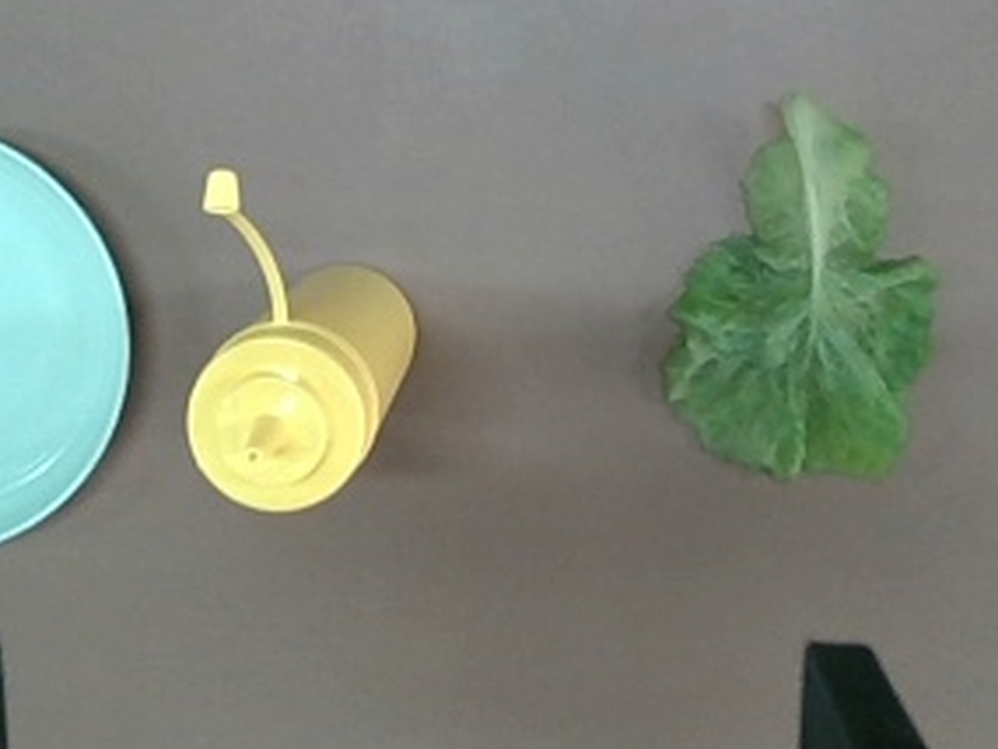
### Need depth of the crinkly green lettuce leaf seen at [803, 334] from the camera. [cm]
About 59.7 centimetres.

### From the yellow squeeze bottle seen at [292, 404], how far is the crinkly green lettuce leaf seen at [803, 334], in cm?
About 25.1 centimetres.

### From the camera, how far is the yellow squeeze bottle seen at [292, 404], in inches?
About 17.6 inches.

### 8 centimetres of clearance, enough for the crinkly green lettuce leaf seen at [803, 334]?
No.

